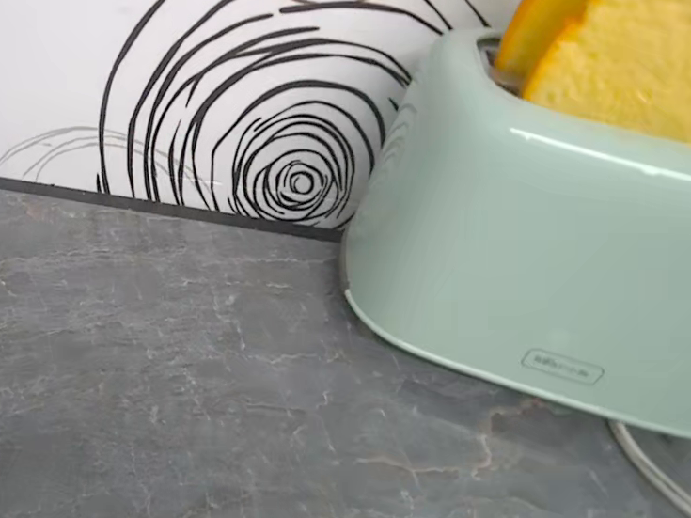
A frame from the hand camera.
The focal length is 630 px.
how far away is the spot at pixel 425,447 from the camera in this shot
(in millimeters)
About 397 mm

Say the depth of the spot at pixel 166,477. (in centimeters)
About 31.9 cm

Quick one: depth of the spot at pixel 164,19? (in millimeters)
About 419 mm

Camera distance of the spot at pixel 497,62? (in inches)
About 15.3 in

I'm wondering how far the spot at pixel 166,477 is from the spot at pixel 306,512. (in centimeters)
About 7.1 cm

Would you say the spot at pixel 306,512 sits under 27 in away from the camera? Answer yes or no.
Yes

